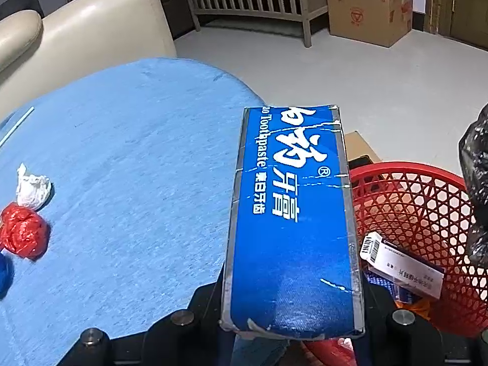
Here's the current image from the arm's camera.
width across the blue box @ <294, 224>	37 millimeters.
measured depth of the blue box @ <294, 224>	90 millimeters.
